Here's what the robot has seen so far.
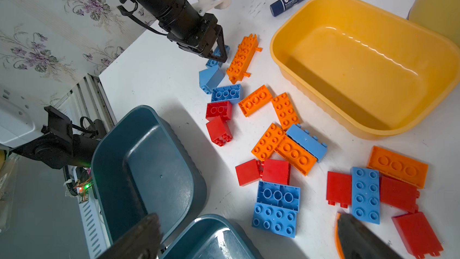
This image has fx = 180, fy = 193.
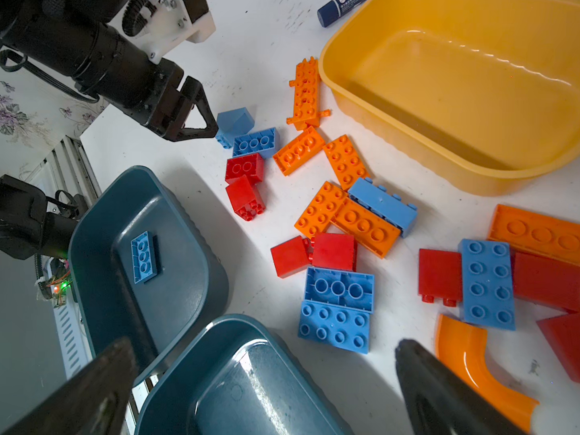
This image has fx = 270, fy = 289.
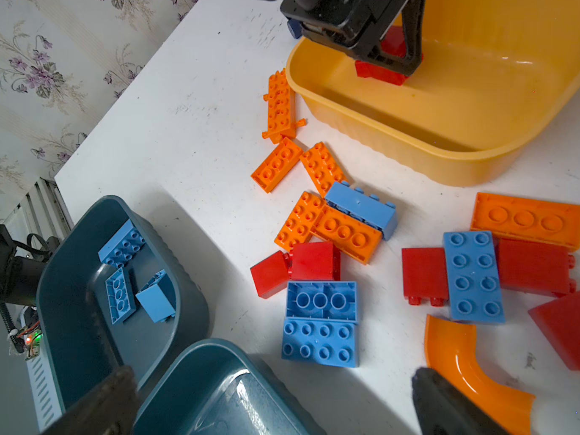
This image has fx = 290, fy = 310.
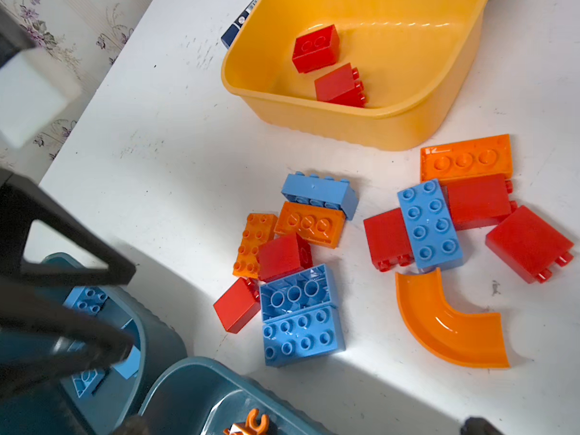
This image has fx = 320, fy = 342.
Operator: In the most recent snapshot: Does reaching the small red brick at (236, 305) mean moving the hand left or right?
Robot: left
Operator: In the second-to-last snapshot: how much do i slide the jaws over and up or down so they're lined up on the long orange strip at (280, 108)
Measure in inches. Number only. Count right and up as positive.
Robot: (0.6, 1.6)
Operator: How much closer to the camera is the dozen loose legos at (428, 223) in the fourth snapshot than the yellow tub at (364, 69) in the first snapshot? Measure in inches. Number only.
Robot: 3.1
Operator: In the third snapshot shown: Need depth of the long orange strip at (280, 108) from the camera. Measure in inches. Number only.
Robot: 14.5
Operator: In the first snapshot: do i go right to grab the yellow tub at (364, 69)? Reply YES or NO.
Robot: YES
